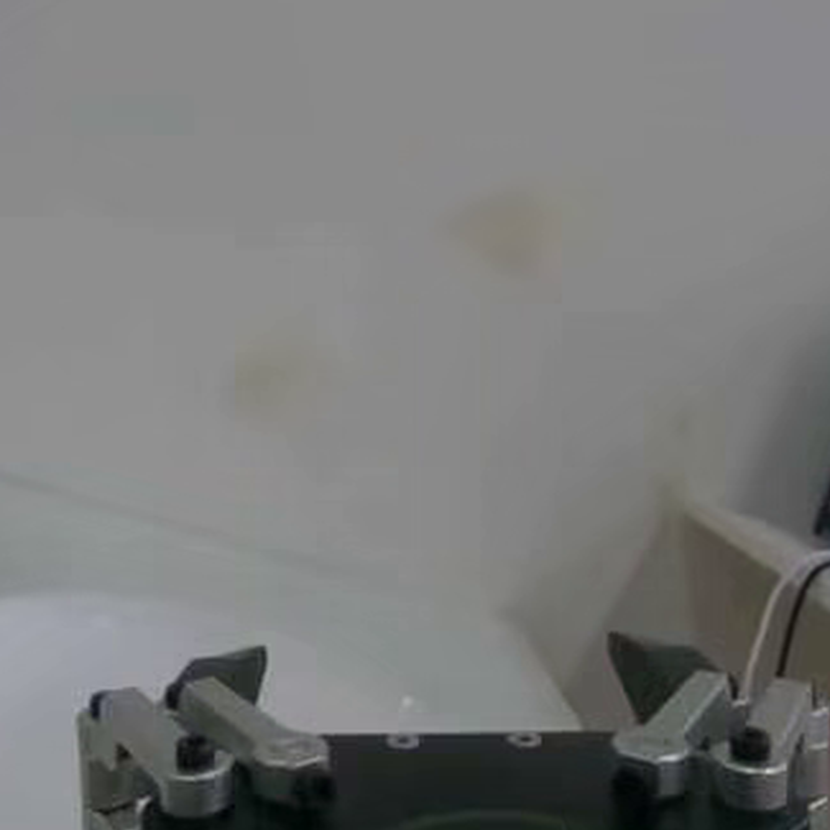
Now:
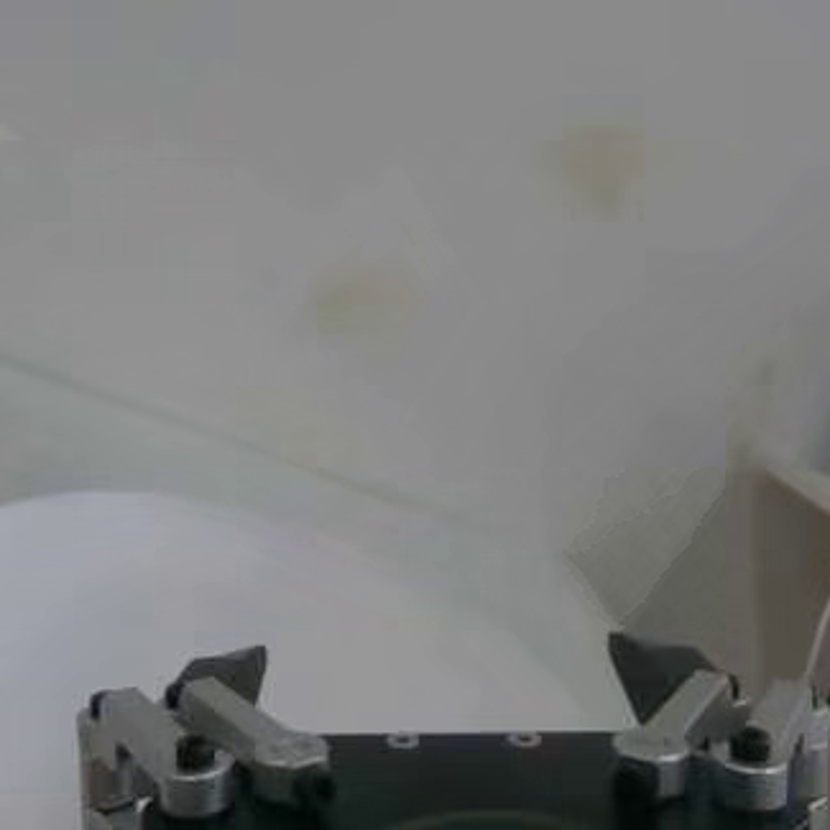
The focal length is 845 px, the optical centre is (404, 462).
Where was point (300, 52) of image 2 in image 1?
[203, 139]
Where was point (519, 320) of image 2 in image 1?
[439, 385]
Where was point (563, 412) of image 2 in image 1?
[489, 472]
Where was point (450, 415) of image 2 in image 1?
[377, 482]
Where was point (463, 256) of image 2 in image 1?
[379, 327]
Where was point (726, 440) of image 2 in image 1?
[651, 489]
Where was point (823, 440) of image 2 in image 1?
[744, 482]
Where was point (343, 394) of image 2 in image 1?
[268, 469]
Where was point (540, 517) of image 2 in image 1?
[474, 577]
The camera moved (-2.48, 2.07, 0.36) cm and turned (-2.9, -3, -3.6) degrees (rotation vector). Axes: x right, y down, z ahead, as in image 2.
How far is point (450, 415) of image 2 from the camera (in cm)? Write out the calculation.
Same point in image 1: (377, 482)
Lens distortion: small
Without the rotation = (377, 482) rotated by (2.9, 3, 3.6) degrees = (421, 439)
Disparity in x = 421 - 450 = -29 px
Pixels from centre = 421 - 404 = 17 px
Depth = (focal length × move right - pixels from centre × move ahead) / disparity = (845 × (-2.48) - 17 × 0.36) / (-29) = (-2095.6 - 6.12) / (-29) = -2101.72 / (-29) = 72.5 cm
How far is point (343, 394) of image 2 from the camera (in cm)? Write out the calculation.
Same point in image 1: (268, 469)
Lens distortion: small
Without the rotation = (268, 469) rotated by (2.9, 3, 3.6) degrees = (314, 419)
Disparity in x = 314 - 343 = -29 px
Pixels from centre = 314 - 404 = -90 px
Depth = (focal length × move right - pixels from centre × move ahead) / disparity = (845 × (-2.48) - (-90) × 0.36) / (-29) = (-2095.6 - (-32.4)) / (-29) = -2063.2 / (-29) = 71.1 cm
